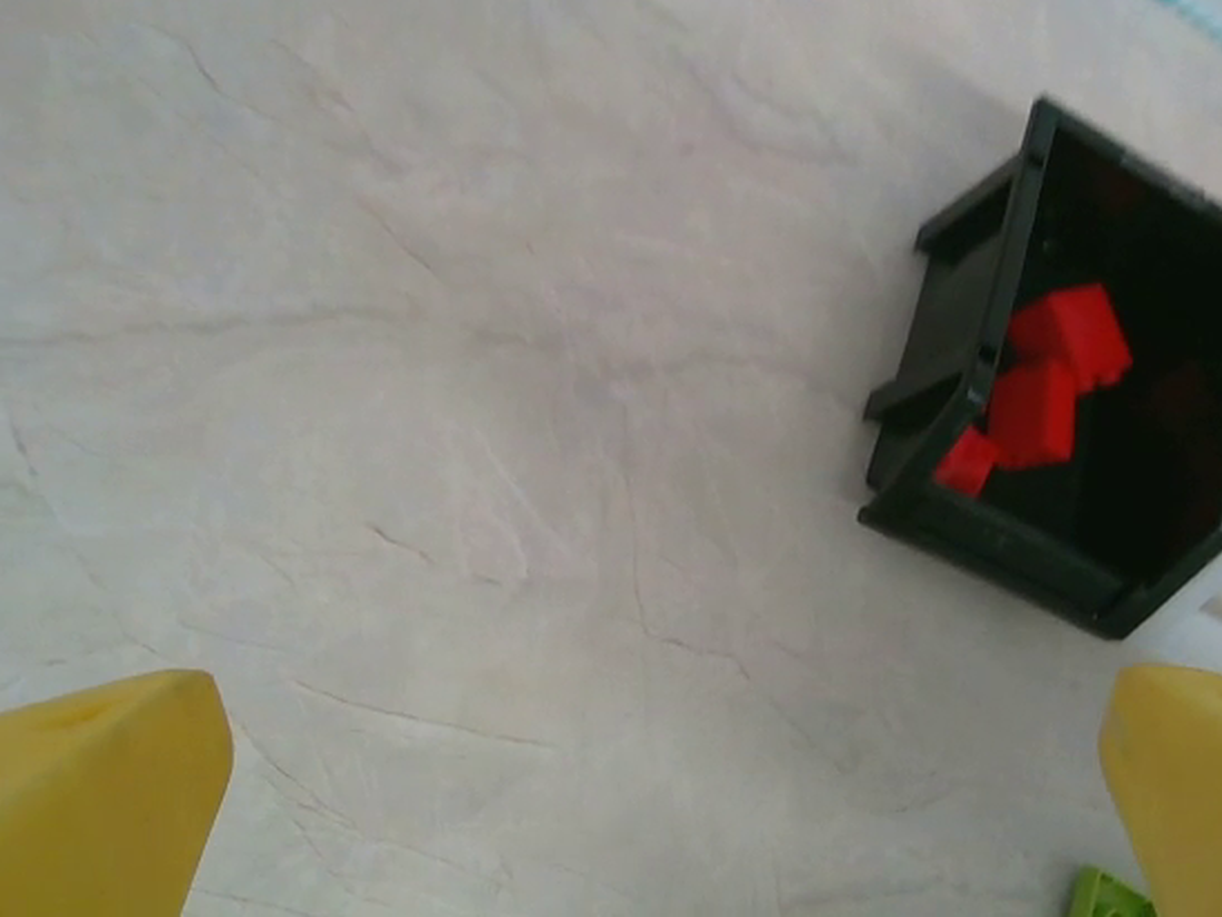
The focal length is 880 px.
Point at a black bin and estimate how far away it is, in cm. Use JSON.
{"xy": [1078, 201], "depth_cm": 38.0}
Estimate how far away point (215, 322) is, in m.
0.302
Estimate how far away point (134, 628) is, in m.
0.268
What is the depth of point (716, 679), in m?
0.319
